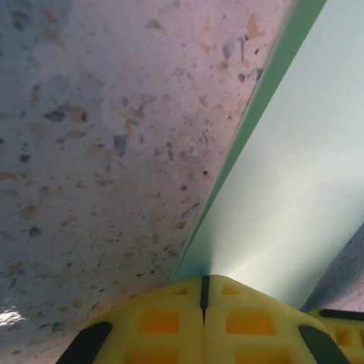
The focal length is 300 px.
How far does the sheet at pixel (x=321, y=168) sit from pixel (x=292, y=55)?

Somewhere around 44 mm.

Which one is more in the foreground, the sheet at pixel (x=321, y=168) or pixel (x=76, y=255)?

Pixel (x=76, y=255) is in front.

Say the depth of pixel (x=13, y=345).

It's roughly 67 mm from the lens.

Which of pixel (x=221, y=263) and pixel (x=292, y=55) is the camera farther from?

I think pixel (x=221, y=263).

